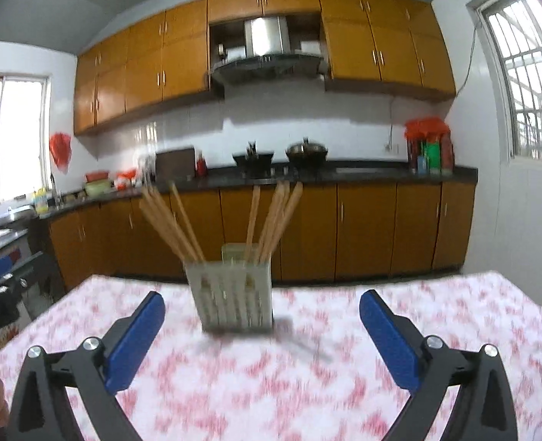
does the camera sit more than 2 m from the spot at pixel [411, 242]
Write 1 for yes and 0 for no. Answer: 0
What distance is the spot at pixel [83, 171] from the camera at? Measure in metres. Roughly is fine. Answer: 2.0 m
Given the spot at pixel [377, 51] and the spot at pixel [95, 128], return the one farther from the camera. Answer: the spot at pixel [95, 128]
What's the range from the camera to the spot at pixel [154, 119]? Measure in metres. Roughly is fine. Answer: 2.0 m
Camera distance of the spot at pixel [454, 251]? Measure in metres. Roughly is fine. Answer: 1.5 m
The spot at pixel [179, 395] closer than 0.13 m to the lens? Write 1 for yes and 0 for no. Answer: 0
